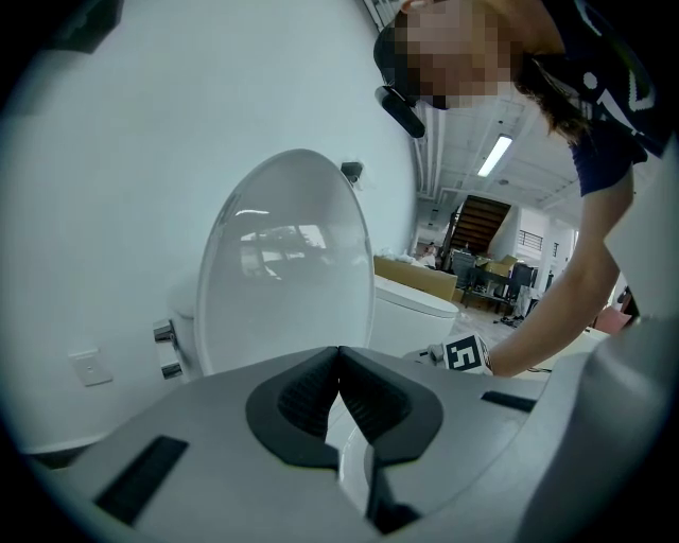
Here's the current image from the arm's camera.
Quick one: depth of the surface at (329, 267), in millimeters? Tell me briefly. Seen from the camera, the surface at (329, 267) lies at a depth of 284 mm.
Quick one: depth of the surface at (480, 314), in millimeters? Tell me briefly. Seen from the camera, the surface at (480, 314) lies at a depth of 2580 mm.
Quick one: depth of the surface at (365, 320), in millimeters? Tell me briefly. Seen from the camera, the surface at (365, 320) lies at a depth of 388 mm.
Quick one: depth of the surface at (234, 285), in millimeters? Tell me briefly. Seen from the camera, the surface at (234, 285) lies at a depth of 137 mm.
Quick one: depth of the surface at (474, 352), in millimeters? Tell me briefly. Seen from the camera, the surface at (474, 352) lies at a depth of 230 mm.
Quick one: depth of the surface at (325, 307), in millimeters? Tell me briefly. Seen from the camera, the surface at (325, 307) lies at a depth of 279 mm.
